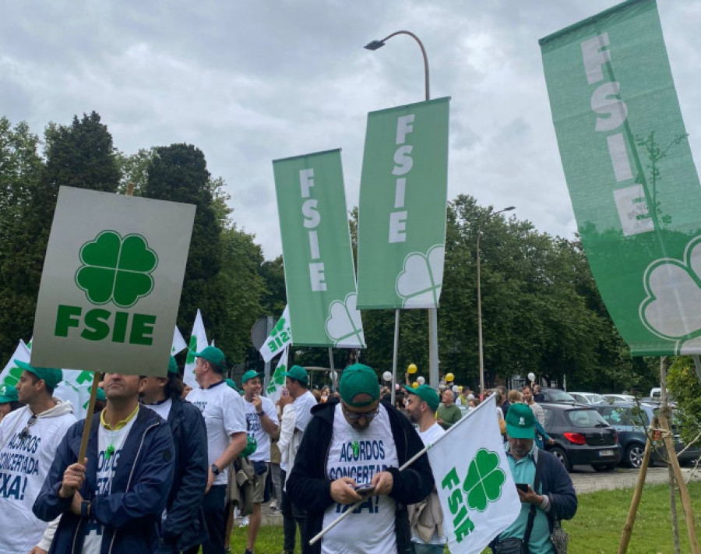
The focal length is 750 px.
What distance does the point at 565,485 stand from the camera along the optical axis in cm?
470

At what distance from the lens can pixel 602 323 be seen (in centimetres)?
5191

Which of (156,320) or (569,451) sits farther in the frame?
(569,451)

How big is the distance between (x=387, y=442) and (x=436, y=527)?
1.38 m

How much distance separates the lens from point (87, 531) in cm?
350

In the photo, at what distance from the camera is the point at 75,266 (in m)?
3.63

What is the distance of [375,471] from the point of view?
3.97 m

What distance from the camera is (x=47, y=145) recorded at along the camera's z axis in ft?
137

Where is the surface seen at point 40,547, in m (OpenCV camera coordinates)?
(-1.56, 1.36, 3.79)

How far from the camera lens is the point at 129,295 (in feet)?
12.1

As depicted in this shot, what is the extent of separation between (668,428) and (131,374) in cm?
316

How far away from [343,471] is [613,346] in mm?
50657

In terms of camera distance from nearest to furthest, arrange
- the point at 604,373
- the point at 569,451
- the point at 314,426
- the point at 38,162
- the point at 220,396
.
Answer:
the point at 314,426 < the point at 220,396 < the point at 569,451 < the point at 38,162 < the point at 604,373

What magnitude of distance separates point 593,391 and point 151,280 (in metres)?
57.1

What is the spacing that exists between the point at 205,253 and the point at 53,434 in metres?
41.3

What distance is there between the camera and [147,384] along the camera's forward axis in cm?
496

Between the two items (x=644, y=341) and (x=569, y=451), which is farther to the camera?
(x=569, y=451)

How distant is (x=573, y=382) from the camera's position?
52906 millimetres

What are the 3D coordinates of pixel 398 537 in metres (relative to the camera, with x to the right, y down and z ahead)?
(0.25, 1.38, 3.98)

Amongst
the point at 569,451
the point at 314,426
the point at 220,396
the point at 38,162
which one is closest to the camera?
the point at 314,426

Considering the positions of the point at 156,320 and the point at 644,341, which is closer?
the point at 156,320

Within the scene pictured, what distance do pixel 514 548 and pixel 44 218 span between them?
37586 mm

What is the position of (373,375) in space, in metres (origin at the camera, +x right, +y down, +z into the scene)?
(0.12, 0.52, 3.92)
